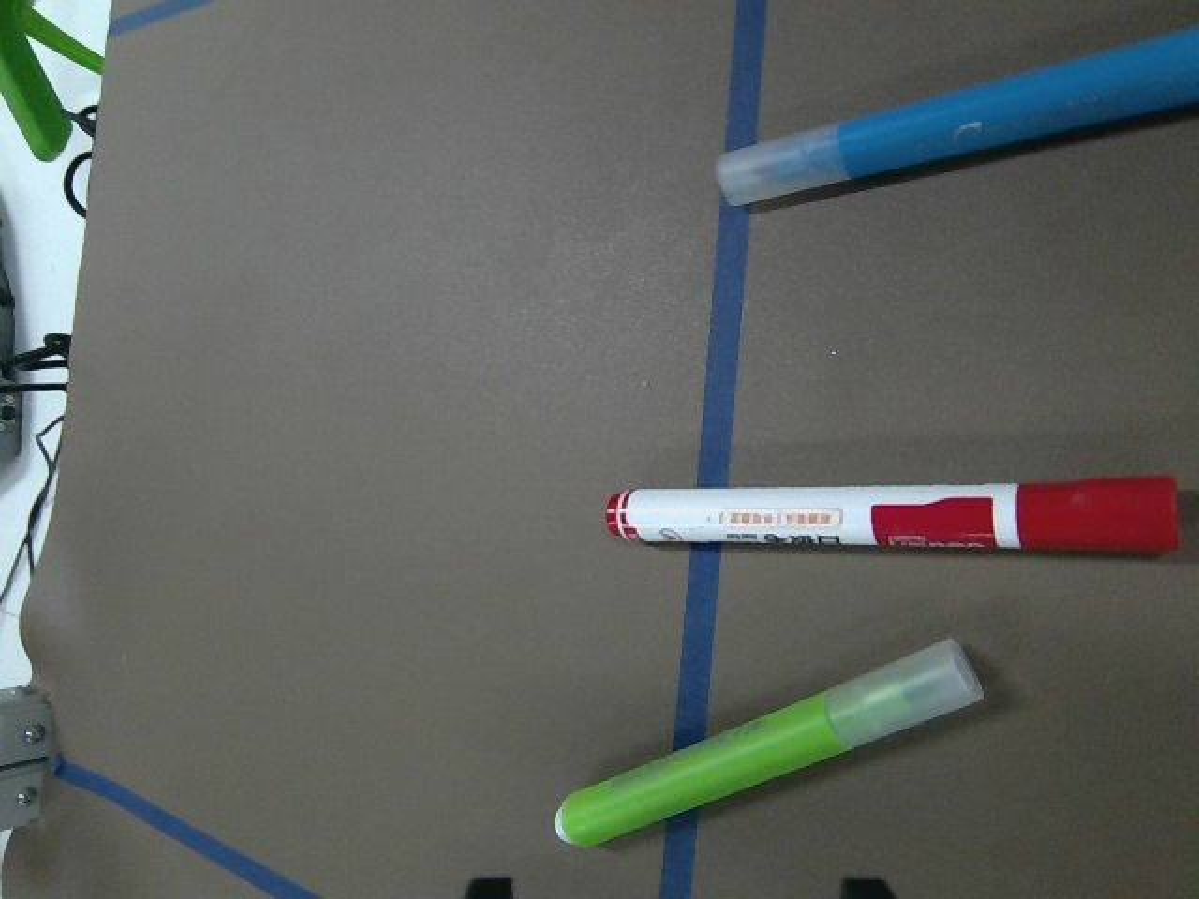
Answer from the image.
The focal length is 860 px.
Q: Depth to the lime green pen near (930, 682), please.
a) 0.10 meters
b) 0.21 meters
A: b
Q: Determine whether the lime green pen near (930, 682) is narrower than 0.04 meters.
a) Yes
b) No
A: a
